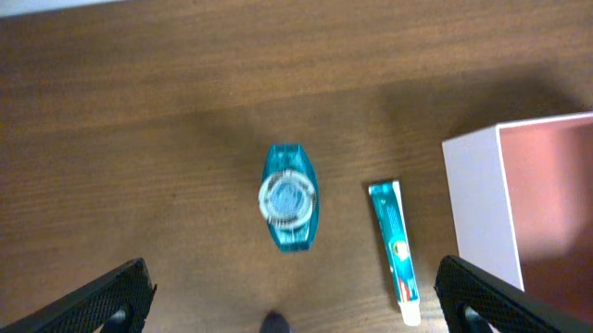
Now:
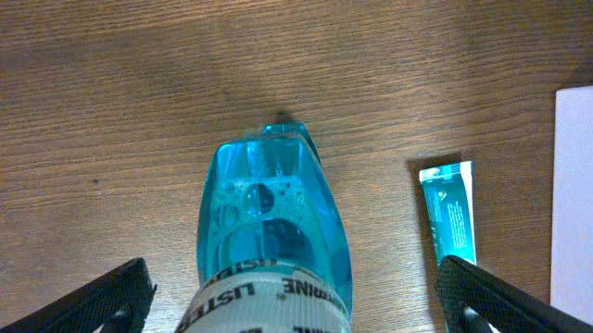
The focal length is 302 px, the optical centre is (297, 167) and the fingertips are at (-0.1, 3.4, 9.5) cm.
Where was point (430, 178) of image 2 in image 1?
[375, 191]
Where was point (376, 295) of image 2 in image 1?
[348, 273]
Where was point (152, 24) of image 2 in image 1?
[217, 107]
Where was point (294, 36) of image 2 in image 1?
[295, 113]
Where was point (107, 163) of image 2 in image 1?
[182, 184]
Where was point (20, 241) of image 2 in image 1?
[120, 235]
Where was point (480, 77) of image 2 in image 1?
[399, 135]
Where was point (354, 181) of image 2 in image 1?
[331, 195]
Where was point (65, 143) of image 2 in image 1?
[158, 172]
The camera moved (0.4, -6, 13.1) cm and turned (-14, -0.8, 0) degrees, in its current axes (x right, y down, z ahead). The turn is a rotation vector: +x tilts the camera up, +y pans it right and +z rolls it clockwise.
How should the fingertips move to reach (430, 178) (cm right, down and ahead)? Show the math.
In image 1: (375, 191)
Lens distortion: small
With the camera's turn undone = (375, 191) rotated by (14, 0.8, 0) degrees = (380, 117)
Disparity in y = 117 - 178 = -61 px
Pixels from centre = 117 - 167 = -50 px
Depth = (focal length × move down - pixels from centre × move ahead) / disparity = (302 × (-6) - (-50) × 13.1) / (-61) = (-1812 - (-655)) / (-61) = -1157 / (-61) = 19.0 cm
Right of the camera = (x - centre x) × depth / focal length = (430 - 297) × 19.0 / 302 = 8.4 cm
Down from the camera = (y - centre y) × depth / focal length = (178 - 167) × 19.0 / 302 = 0.7 cm
From the fingertips = (right, down, depth) - fingertips = (8.4, 0.7, 19.0) - (-0.1, 3.4, 9.5) = (8.5, -2.7, 9.5) cm
Between the fingers? no
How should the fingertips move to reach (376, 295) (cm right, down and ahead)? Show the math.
In image 1: (348, 273)
Lens distortion: small
With the camera's turn undone = (348, 273) rotated by (14, 0.8, 0) degrees = (350, 195)
Disparity in y = 195 - 295 = -100 px
Pixels from centre = 195 - 167 = 28 px
Depth = (focal length × move down - pixels from centre × move ahead) / disparity = (302 × (-6) - 28 × 13.1) / (-100) = (-1812 - 366.8) / (-100) = -2178.8 / (-100) = 21.8 cm
Right of the camera = (x - centre x) × depth / focal length = (376 - 297) × 21.8 / 302 = 5.7 cm
Down from the camera = (y - centre y) × depth / focal length = (295 - 167) × 21.8 / 302 = 9.2 cm
From the fingertips = (right, down, depth) - fingertips = (5.7, 9.2, 21.8) - (-0.1, 3.4, 9.5) = (5.8, 5.8, 12.3) cm
Between the fingers? no
